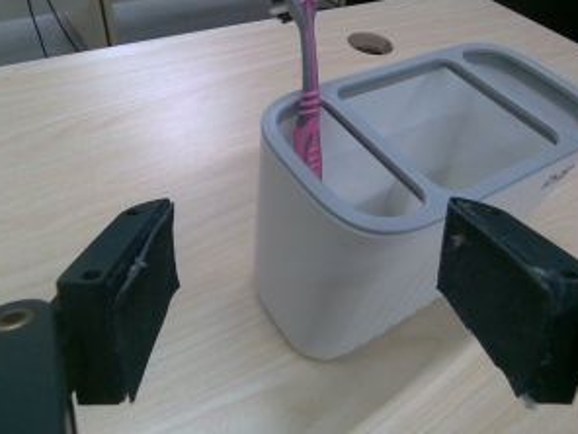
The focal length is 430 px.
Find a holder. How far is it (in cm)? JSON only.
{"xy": [399, 229], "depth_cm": 13.1}
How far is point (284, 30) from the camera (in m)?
0.45
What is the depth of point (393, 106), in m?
0.21
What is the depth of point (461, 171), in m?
0.26
